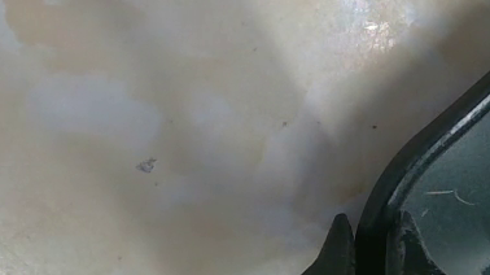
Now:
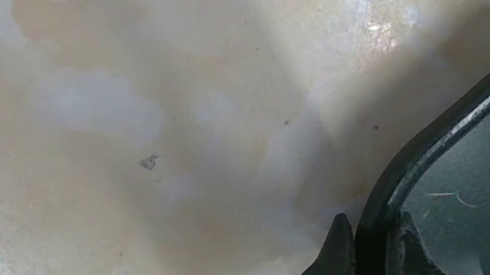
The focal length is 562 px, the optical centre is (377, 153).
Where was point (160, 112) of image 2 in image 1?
[157, 115]
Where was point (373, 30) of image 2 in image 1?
[371, 30]
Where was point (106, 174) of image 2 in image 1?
[104, 178]
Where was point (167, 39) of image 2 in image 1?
[164, 42]
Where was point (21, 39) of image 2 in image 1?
[15, 44]
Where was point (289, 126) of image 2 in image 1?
[287, 127]
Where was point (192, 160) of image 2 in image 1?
[190, 162]
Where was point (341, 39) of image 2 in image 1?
[339, 39]
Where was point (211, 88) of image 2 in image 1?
[209, 91]
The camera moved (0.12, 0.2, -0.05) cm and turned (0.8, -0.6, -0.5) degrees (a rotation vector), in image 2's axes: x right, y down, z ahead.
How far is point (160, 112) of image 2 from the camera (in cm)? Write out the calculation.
In image 1: (157, 115)
Lens distortion: small
Without the rotation = (157, 115) rotated by (-0.8, 0.6, 0.5) degrees = (164, 121)
Disparity in y = 121 - 112 = 9 px, too small to triangulate
Estimated depth ≈ 12.3 cm
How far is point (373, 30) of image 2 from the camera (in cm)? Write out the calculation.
In image 1: (371, 30)
Lens distortion: small
Without the rotation = (371, 30) rotated by (-0.8, 0.6, 0.5) degrees = (378, 38)
Disparity in y = 38 - 30 = 8 px, too small to triangulate
Estimated depth ≈ 14.0 cm
